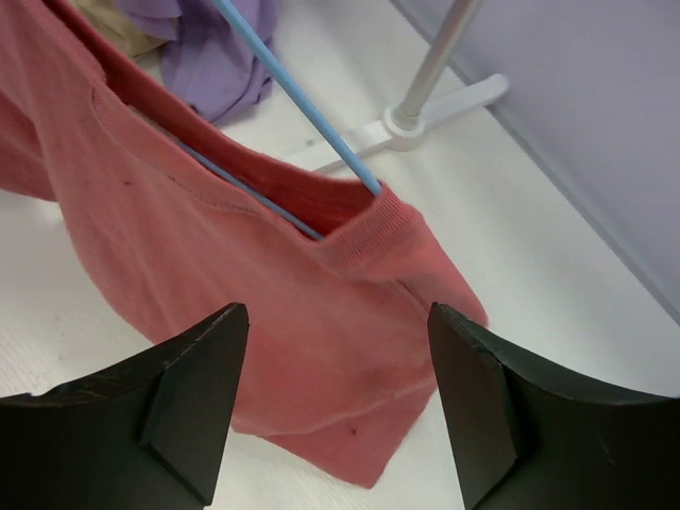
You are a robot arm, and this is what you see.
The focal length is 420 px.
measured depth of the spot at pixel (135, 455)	7.2 cm.
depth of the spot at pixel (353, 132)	49.9 cm.
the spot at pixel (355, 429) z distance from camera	33.7 cm.
